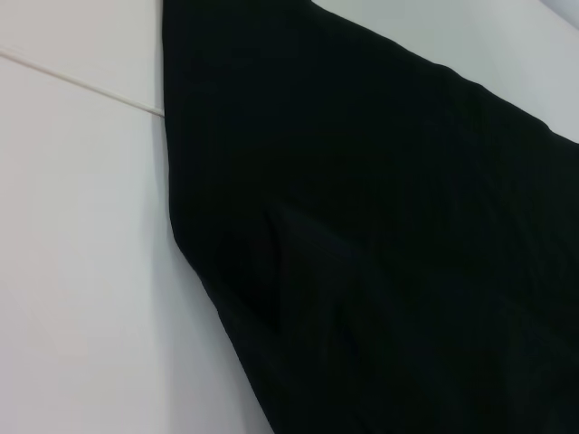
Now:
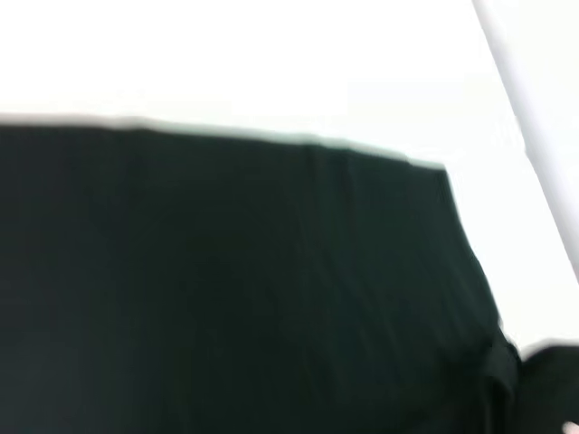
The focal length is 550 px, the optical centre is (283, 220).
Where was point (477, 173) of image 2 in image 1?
out of view
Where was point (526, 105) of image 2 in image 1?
out of view
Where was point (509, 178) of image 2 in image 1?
out of view
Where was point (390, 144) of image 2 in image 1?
out of view
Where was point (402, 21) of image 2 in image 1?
out of view
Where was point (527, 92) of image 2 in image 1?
out of view
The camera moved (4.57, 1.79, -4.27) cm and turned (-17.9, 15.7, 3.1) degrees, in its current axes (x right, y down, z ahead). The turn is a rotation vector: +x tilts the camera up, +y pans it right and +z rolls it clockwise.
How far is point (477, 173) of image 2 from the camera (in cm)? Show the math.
In image 1: out of view, so can't triangulate
Depth ≈ 71.9 cm
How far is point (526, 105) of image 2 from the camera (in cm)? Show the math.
In image 1: out of view, so can't triangulate
Depth ≈ 92.6 cm
